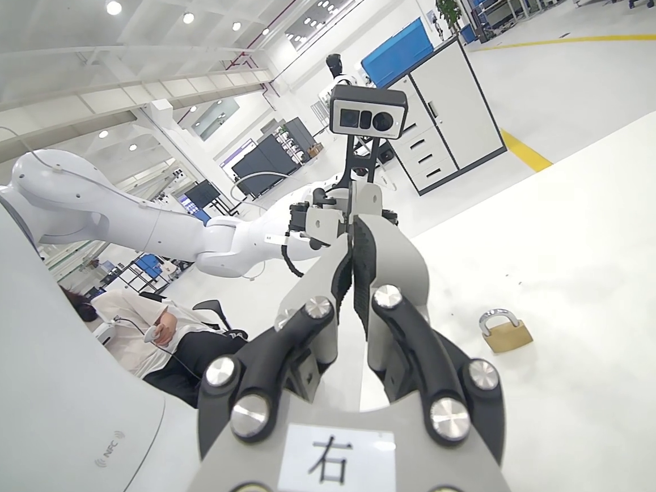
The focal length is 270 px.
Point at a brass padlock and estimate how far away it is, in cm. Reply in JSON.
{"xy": [508, 336], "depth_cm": 28.8}
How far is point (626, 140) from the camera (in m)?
0.402
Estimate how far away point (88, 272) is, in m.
4.701
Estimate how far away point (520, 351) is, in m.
0.284
